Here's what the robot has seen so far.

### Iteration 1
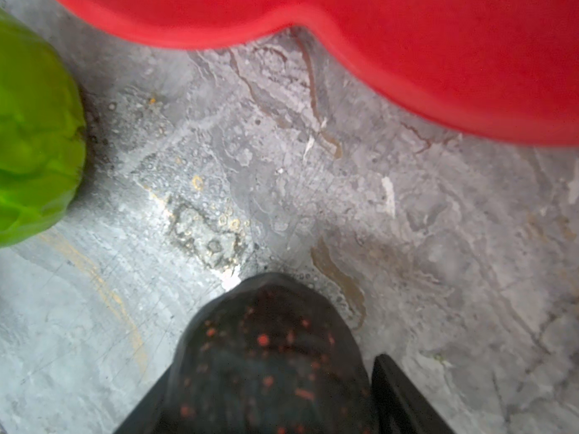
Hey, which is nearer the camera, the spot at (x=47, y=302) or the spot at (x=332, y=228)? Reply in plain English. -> The spot at (x=332, y=228) is closer.
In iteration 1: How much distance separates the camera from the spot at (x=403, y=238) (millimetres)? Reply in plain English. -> It's 100 millimetres away.
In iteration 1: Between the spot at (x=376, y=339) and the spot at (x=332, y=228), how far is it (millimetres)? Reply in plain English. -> I'd say 41 millimetres.

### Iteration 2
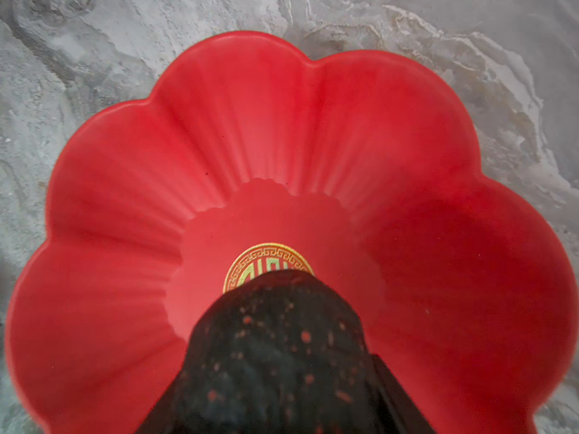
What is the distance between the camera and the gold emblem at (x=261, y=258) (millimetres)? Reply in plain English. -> Maybe 176 millimetres.
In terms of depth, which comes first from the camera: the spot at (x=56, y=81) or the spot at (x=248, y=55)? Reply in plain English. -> I'd say the spot at (x=248, y=55).
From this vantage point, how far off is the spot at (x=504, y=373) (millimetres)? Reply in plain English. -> About 122 millimetres.
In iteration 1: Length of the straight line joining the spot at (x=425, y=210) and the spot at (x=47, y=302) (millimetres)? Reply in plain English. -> It's about 163 millimetres.
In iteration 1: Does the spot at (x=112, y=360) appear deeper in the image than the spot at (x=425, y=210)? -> yes
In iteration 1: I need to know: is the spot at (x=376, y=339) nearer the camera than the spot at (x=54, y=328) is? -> yes
